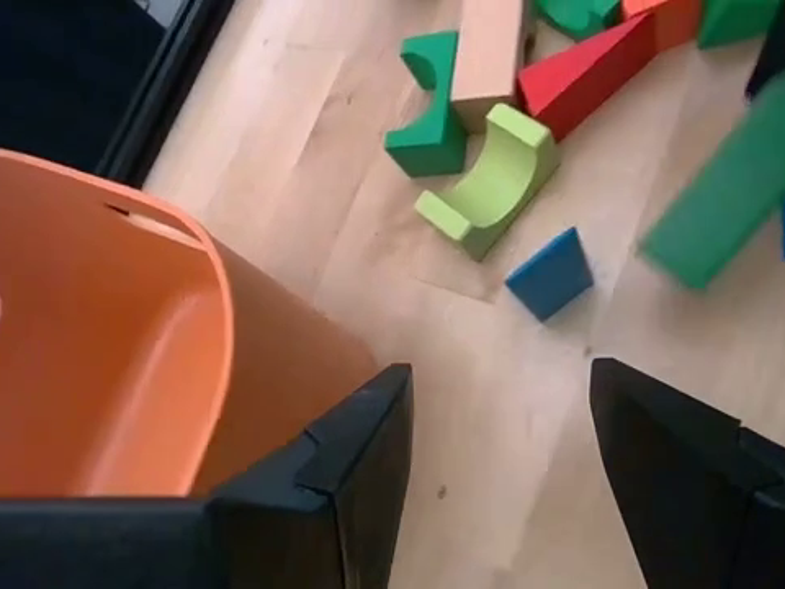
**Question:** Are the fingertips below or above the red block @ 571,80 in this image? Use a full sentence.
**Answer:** The fingertips appear below the red block @ 571,80 in the image.

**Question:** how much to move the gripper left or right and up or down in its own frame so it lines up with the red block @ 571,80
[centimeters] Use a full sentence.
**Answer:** The sideways and vertical offset from the gripper's axis to the red block @ 571,80 is 4.1 cm to the right and 6.6 cm up.

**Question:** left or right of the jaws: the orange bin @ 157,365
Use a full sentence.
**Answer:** In this image, the orange bin @ 157,365 sits on the gripper's left.

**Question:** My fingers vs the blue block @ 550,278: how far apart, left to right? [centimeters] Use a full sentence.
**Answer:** With respect to the gripper tips, the lateral displacement of the blue block @ 550,278 is 2.7 cm to the right.

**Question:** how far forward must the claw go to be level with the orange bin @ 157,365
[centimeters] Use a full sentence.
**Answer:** Projected onto the approach axis, the distance from the fingertips to the orange bin @ 157,365 comes to 16.4 cm.

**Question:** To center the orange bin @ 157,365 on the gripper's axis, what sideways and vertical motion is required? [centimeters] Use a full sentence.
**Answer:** The in-plane displacement from the gripper axis to the orange bin @ 157,365 amounts to 17.1 cm to the left and 7.8 cm down.

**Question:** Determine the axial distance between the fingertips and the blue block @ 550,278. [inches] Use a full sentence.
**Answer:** The remaining forward travel before the fingers are even with the blue block @ 550,278 is 3.5 in.

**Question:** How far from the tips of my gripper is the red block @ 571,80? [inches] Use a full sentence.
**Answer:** Measured at the fingertips, my distance to the red block @ 571,80 is 6.4 in.

